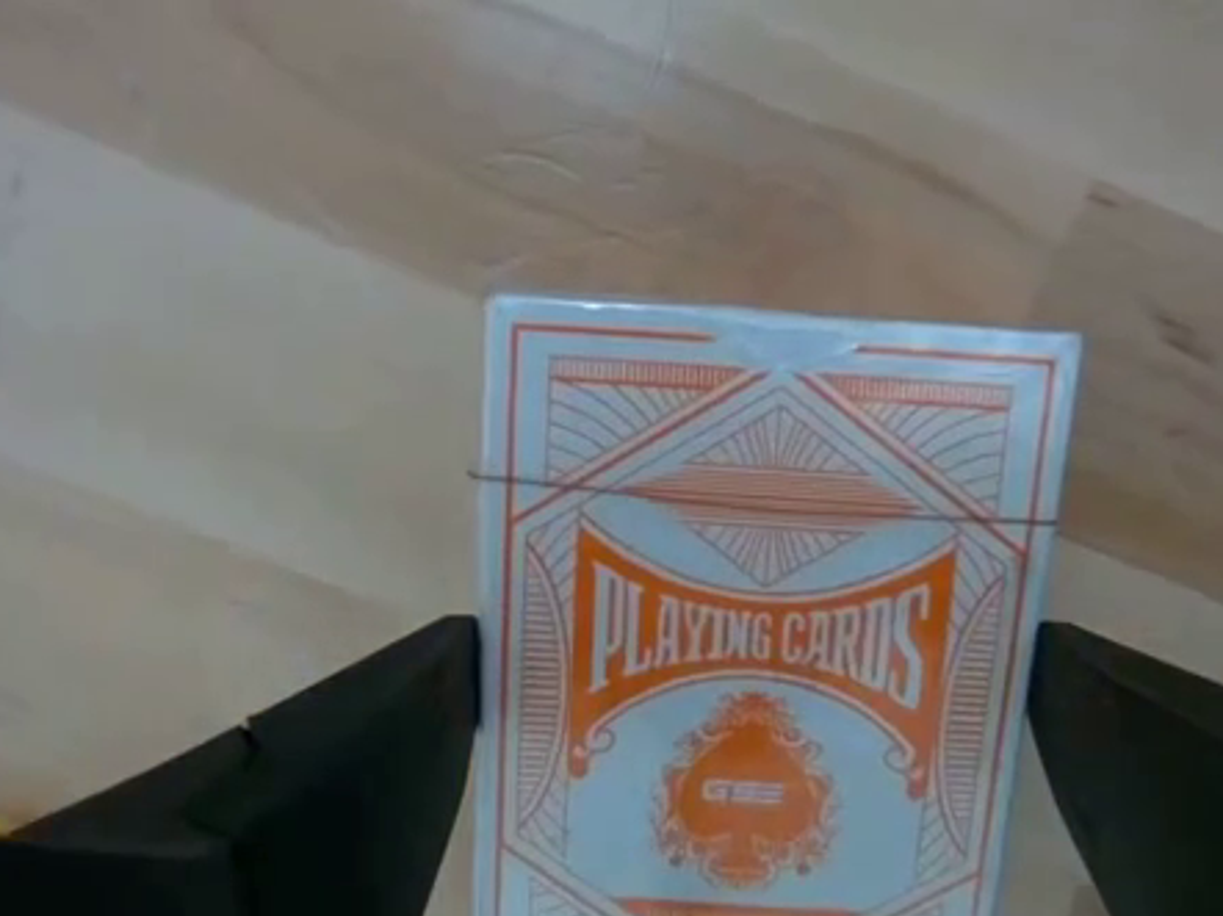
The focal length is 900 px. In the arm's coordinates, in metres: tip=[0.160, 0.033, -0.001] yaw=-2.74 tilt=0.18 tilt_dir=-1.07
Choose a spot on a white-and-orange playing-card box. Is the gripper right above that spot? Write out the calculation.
White-and-orange playing-card box: at (773, 474)
Spot straight below the gripper: (761, 653)
Offset right in the picture ≈ 0.001 m
Offset up in the picture ≈ 0.022 m
Picture right, in the arm's axes = (cos(yaw), sin(yaw)) = (cos(-2.74), sin(-2.74)) = (-0.920, -0.391)
Picture up, in the arm's axes = (-sin(yaw), cos(yaw)) = (0.391, -0.920)
Move = offset right × picture right + offset up × picture up = 0.001 × (-0.920, -0.391) + 0.022 × (0.391, -0.920) = (0.008, -0.021) m
Target = tip + move = (0.160, 0.033) + (0.008, -0.021) = (0.168, 0.012) m
Length of the move = √(0.008² + (-0.021)²) = 0.022 m
Lined up (within 0.02 m)? 0.022 ≥ 0.02, so no
